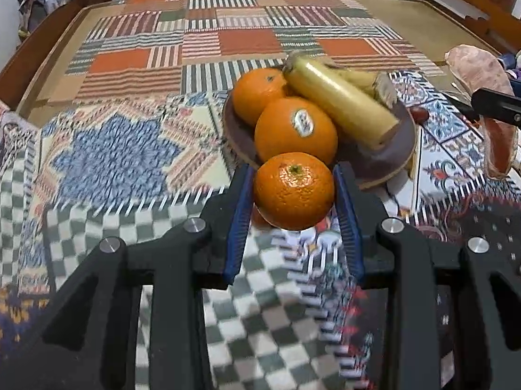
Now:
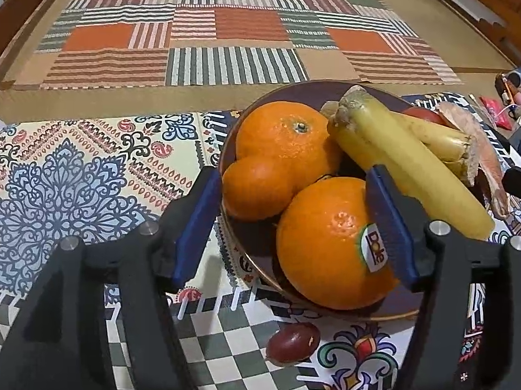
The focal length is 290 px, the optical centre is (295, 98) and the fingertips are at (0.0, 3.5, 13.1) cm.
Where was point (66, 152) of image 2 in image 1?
[117, 119]
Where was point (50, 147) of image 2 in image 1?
[105, 118]
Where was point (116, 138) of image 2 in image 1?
[153, 108]
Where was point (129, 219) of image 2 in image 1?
[164, 150]
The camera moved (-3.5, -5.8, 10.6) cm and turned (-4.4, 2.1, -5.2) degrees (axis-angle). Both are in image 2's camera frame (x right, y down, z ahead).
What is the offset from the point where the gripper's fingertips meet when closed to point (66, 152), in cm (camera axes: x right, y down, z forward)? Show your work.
In image 1: (117, 119)
Lens distortion: too large to triangulate
Estimated depth ≈ 16.8 cm
Right of the camera ≈ -17.6 cm
Down from the camera ≈ 4.2 cm
From the fingertips = (right, down, depth) - fingertips = (-17.6, 4.2, 16.8) - (0.0, 3.5, 13.1) = (-17.6, 0.7, 3.7) cm
If I closed now, would that point be between the fingertips? no
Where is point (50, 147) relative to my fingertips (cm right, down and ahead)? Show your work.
In image 1: (105, 118)
Lens distortion: too large to triangulate
Estimated depth ≈ 16.6 cm
Right of the camera ≈ -19.4 cm
Down from the camera ≈ 4.0 cm
From the fingertips = (right, down, depth) - fingertips = (-19.4, 4.0, 16.6) - (0.0, 3.5, 13.1) = (-19.4, 0.5, 3.5) cm
If I closed now, would that point be between the fingertips? no
